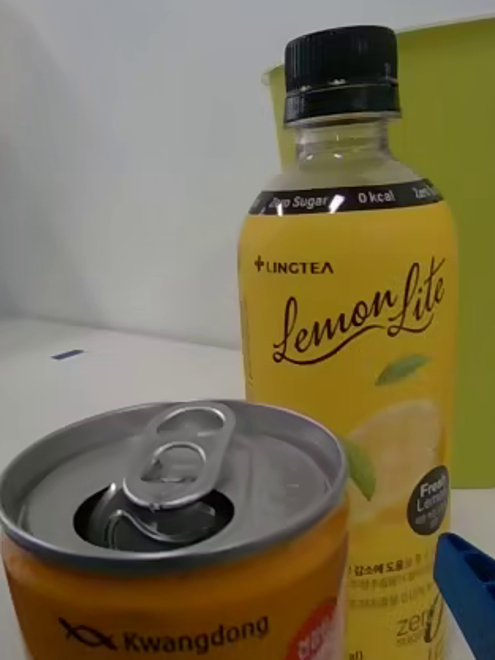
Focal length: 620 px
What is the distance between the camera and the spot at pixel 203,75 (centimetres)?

About 59.9 centimeters from the camera.

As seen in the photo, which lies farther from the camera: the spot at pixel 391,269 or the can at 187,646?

It's the spot at pixel 391,269.

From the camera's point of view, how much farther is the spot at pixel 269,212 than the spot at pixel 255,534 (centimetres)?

Something like 10.1 centimeters.

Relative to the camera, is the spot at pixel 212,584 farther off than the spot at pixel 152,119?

No.

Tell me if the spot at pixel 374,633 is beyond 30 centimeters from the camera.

No.

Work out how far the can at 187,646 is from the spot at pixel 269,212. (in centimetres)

My estimate is 12.4 centimeters.

